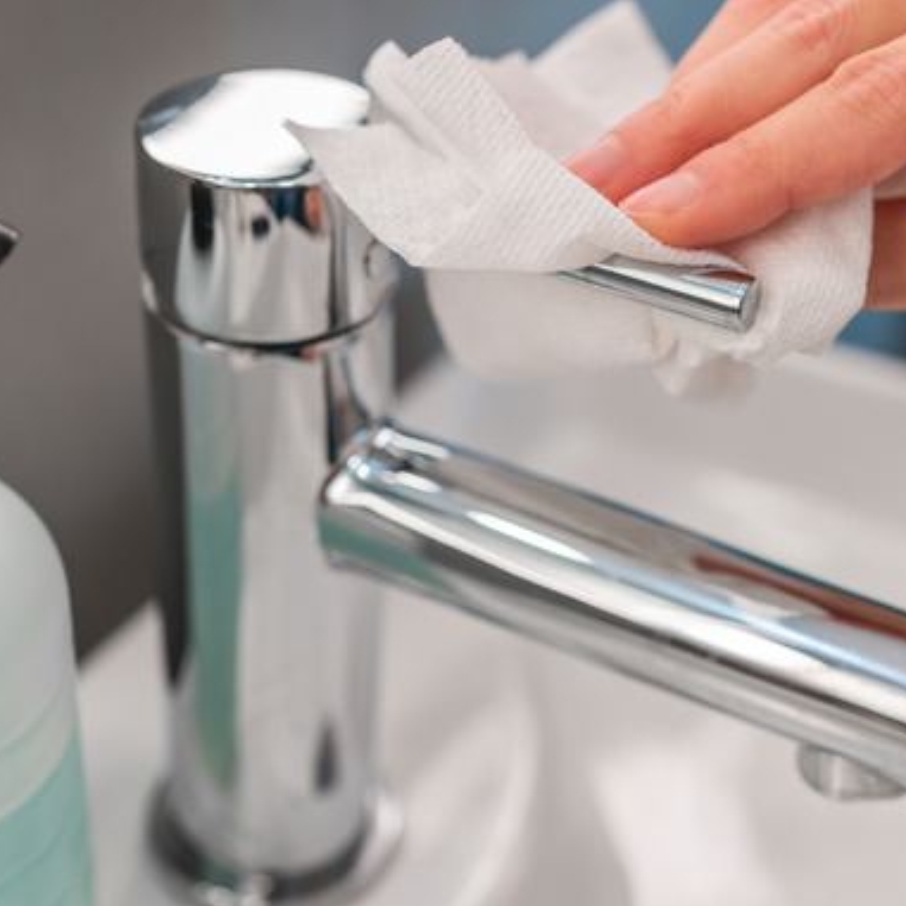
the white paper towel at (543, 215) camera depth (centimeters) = 35.7
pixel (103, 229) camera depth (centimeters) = 50.0
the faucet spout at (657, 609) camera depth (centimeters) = 39.5
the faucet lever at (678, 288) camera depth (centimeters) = 36.2
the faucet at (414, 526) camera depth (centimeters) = 41.0
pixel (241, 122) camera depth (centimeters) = 39.3
